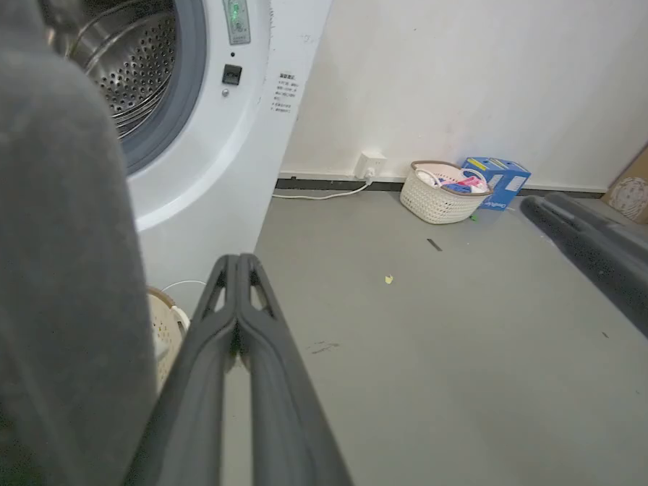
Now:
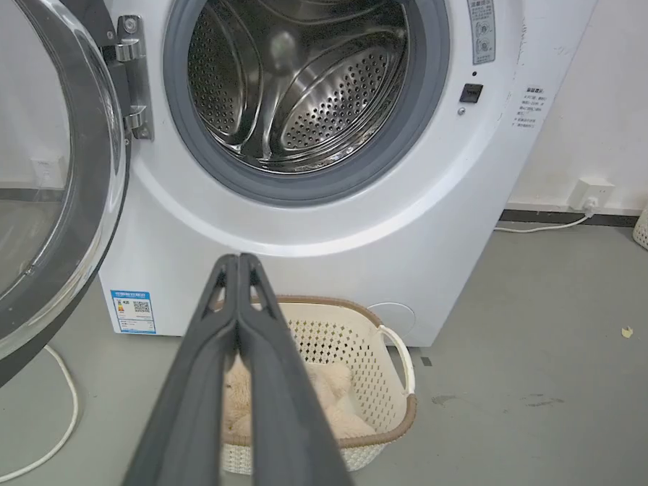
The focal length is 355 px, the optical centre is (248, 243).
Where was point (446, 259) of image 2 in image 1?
[232, 236]
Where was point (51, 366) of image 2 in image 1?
out of view
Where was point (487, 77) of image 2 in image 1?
[244, 59]
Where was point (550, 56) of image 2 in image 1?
[297, 44]
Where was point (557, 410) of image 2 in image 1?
[334, 352]
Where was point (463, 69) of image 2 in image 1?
[222, 48]
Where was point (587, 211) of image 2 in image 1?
[367, 179]
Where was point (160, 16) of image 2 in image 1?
out of view
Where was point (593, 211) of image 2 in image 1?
[371, 179]
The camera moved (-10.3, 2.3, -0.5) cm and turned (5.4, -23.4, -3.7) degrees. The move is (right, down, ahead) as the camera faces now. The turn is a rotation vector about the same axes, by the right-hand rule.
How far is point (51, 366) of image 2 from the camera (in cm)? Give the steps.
Match in image 1: out of view, so can't triangulate
Depth by eye: about 64.5 cm
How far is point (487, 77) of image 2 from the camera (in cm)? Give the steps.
Match in image 1: (244, 59)
Lens distortion: too large to triangulate
Depth by eye: about 41.3 cm
